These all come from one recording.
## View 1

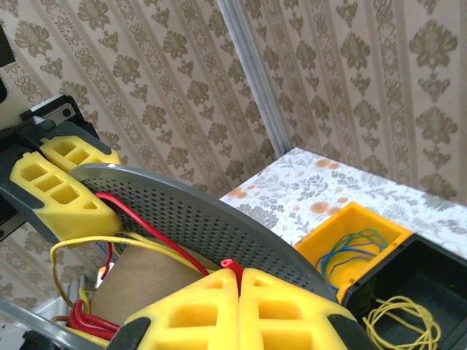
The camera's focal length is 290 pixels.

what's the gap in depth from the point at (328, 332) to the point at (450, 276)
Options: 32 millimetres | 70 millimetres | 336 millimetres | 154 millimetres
336 millimetres
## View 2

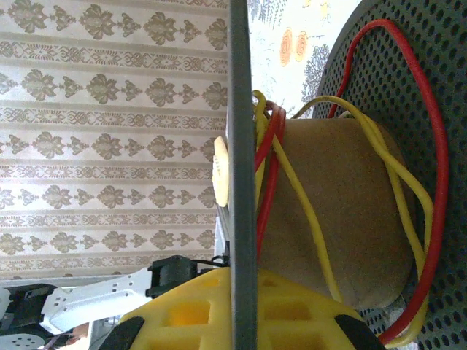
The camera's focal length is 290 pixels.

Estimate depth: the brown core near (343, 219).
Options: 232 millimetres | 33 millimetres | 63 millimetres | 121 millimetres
121 millimetres
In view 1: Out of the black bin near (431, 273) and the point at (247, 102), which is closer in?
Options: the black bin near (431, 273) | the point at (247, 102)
the black bin near (431, 273)
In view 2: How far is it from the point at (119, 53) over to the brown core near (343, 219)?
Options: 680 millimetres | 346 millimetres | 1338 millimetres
680 millimetres
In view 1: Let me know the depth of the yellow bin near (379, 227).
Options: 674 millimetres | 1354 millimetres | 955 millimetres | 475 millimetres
475 millimetres
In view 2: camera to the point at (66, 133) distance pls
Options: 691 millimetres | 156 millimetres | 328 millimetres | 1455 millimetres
691 millimetres
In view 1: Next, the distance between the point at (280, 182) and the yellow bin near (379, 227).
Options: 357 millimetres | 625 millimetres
357 millimetres
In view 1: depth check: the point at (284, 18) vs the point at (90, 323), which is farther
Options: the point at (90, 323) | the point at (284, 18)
the point at (284, 18)
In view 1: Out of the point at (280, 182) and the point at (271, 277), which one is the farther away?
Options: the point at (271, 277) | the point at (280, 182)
the point at (280, 182)
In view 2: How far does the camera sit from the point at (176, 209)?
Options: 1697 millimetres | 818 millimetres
818 millimetres
